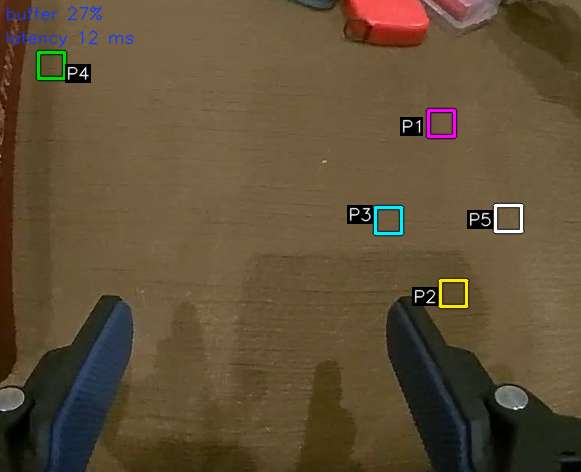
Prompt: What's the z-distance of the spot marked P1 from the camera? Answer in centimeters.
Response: 21.7

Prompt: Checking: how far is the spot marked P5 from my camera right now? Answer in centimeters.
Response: 19.9

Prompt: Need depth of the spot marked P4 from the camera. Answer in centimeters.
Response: 20.3

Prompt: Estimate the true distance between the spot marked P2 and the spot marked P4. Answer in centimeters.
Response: 21.7

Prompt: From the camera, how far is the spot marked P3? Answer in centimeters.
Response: 19.0

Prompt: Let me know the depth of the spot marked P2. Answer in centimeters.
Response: 18.0

